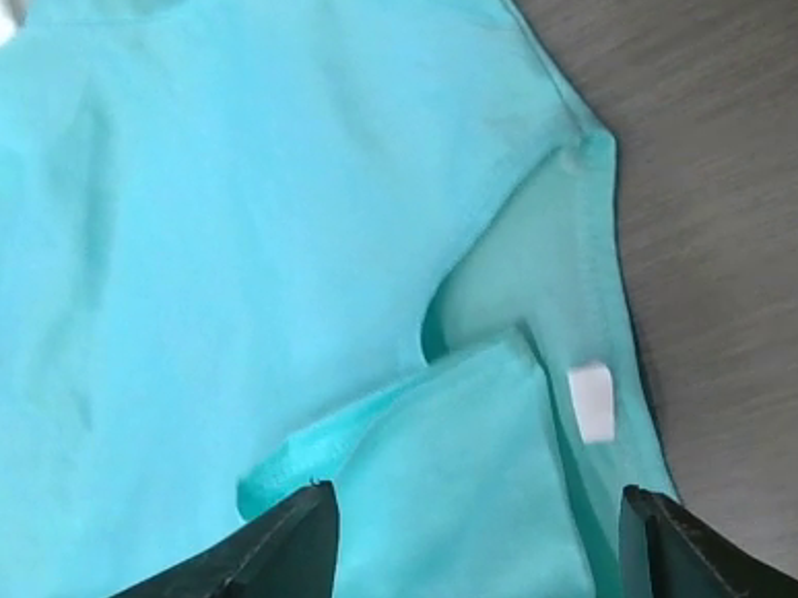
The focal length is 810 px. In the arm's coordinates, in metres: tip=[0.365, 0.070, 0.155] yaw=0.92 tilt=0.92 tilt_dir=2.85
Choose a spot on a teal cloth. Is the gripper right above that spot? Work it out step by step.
Teal cloth: pixel (258, 229)
Spot straight below the gripper: (657, 457)
Error right in the picture ~ -0.167 m
Error up in the picture ~ 0.088 m
Picture right, in the arm's axes = (cos(yaw), sin(yaw)) = (cos(0.92), sin(0.92)) = (0.606, 0.796)
Picture up, in the arm's axes = (-sin(yaw), cos(yaw)) = (-0.796, 0.606)
Move = error right * picture right + error up * picture up = -0.167 * (0.606, 0.796) + 0.088 * (-0.796, 0.606) = (-0.171, -0.080) m
Target = tip + move = (0.365, 0.070) + (-0.171, -0.080) = (0.194, -0.010) m
Distance to move = sqrt((-0.171)**2 + (-0.080)**2) = 0.189 m
Lined up (within 0.02 m)? 0.189 >= 0.02, so no
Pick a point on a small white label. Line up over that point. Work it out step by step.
Small white label: pixel (588, 380)
Spot straight below the gripper: (657, 457)
Error right in the picture ~ -0.023 m
Error up in the picture ~ 0.025 m
Picture right, in the arm's axes = (cos(yaw), sin(yaw)) = (cos(0.92), sin(0.92)) = (0.606, 0.796)
Picture up, in the arm's axes = (-sin(yaw), cos(yaw)) = (-0.796, 0.606)
Move = error right * picture right + error up * picture up = -0.023 * (0.606, 0.796) + 0.025 * (-0.796, 0.606) = (-0.034, -0.003) m
Target = tip + move = (0.365, 0.070) + (-0.034, -0.003) = (0.331, 0.067) m
Distance to move = sqrt((-0.034)**2 + (-0.003)**2) = 0.034 m
Lined up before moving (within 0.02 m)? 0.034 >= 0.02, so no
